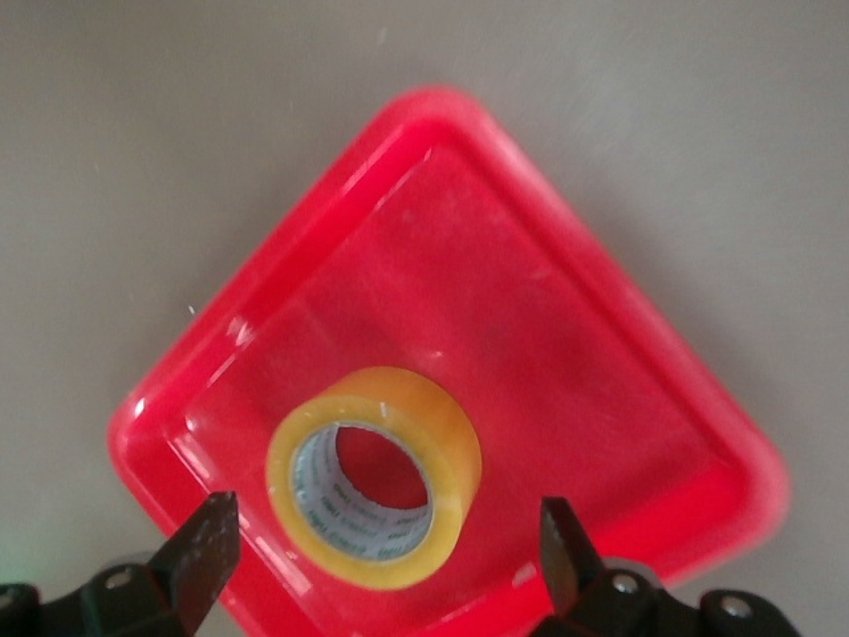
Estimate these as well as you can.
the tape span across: 12 centimetres
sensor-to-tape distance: 29 centimetres
